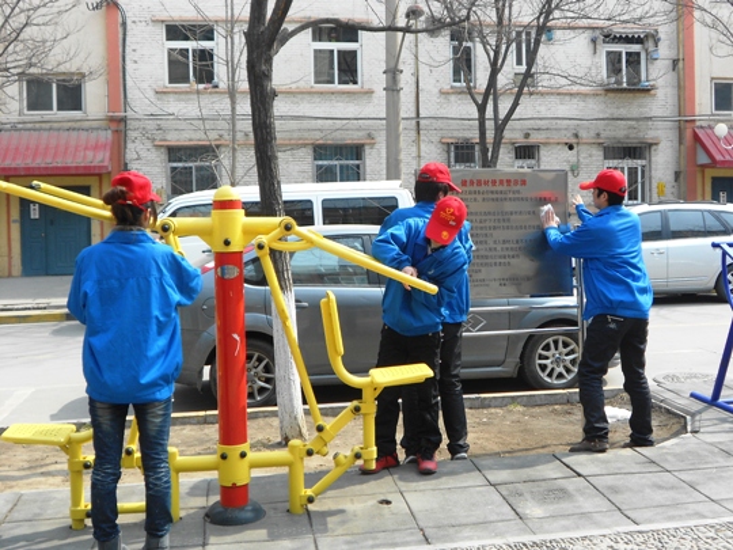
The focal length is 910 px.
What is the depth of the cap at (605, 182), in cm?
539.0
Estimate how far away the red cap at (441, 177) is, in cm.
528.0
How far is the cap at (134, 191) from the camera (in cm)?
398.0
